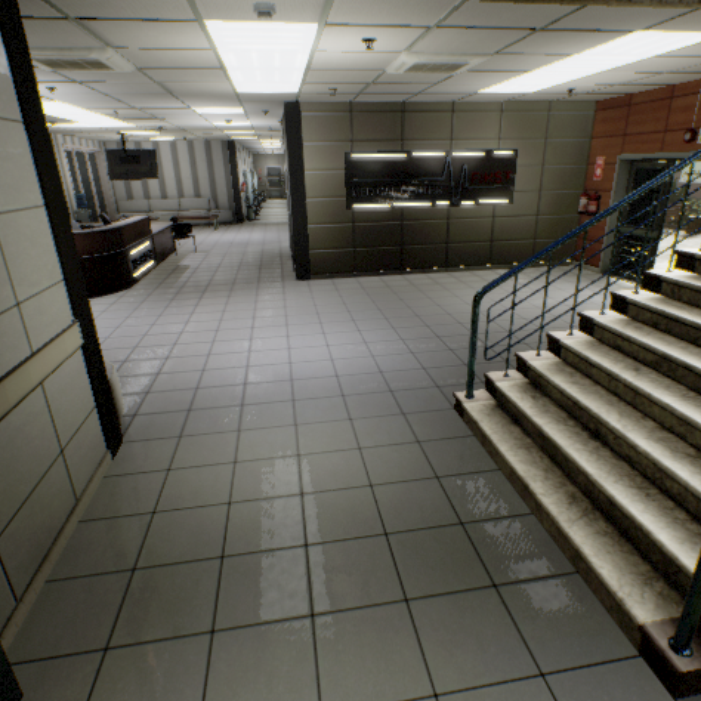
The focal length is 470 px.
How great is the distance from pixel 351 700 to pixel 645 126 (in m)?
9.80

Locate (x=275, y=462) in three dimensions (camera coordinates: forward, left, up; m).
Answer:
(3.74, 0.59, -0.89)

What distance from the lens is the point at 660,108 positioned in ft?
26.1

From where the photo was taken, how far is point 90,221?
15737 mm

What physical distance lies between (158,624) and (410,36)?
5.09 metres

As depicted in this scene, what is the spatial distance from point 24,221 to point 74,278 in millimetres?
618

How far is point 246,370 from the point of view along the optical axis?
5499mm

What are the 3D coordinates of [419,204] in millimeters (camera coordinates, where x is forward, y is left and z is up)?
(9621, -1405, 2951)

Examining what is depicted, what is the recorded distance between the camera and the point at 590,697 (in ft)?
6.56

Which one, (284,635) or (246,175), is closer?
(284,635)

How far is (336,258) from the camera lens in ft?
32.3

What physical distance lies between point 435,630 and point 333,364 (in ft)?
11.6

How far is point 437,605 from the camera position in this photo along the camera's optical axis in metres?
2.46

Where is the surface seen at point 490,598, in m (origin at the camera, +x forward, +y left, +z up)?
(2.49, -0.75, -1.32)

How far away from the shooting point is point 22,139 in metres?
2.95

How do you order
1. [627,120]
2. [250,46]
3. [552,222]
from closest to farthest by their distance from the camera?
[250,46] → [627,120] → [552,222]

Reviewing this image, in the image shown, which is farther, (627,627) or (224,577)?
(224,577)

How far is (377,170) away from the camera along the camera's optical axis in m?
9.30

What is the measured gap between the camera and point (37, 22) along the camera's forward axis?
3940mm

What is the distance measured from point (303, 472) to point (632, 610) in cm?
222

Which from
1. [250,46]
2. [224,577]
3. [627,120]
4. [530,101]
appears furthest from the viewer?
[530,101]

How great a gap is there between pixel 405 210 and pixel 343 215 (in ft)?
4.21

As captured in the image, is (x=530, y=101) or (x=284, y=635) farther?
(x=530, y=101)
